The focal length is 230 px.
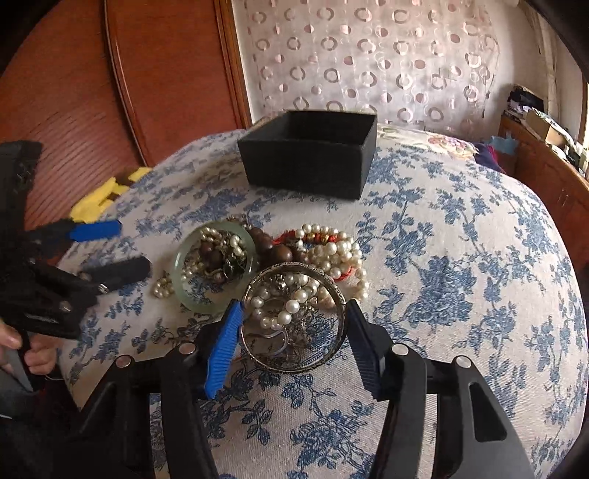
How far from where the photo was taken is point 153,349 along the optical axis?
128mm

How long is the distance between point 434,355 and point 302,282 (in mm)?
94

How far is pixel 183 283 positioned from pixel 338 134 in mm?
260

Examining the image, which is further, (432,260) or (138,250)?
(138,250)

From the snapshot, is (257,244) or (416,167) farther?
(416,167)

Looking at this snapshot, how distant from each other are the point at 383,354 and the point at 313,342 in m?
0.059

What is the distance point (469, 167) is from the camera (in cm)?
24.5

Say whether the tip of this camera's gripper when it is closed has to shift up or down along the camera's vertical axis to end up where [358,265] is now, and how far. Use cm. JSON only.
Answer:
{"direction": "up", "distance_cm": 2.6}

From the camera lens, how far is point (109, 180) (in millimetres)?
488

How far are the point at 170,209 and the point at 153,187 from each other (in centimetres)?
10.4

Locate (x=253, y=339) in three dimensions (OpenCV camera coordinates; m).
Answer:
(-0.024, 0.053, 0.125)

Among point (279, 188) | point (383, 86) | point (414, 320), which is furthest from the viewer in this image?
point (383, 86)

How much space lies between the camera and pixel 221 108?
1085 millimetres

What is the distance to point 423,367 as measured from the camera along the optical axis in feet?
0.201

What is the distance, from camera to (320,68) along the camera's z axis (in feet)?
5.105

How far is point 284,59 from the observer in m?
1.574

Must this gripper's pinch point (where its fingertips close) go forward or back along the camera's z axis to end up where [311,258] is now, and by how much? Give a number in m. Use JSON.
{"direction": "forward", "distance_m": 0.023}

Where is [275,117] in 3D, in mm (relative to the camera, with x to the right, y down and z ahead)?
(-23, -170, 260)

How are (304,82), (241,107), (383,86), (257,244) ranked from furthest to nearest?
(304,82) > (383,86) > (241,107) > (257,244)

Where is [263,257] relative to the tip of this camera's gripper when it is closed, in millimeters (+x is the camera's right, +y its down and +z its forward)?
(-20, -31, 17)

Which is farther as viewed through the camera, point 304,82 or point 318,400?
point 304,82

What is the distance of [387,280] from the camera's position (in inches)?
5.82

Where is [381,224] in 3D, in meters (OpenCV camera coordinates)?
(0.076, -0.020, 0.185)

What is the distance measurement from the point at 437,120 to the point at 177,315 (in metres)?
2.243

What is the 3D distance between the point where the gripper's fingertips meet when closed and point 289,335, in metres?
0.015

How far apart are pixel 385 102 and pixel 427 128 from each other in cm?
44.7

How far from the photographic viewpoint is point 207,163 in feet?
1.068
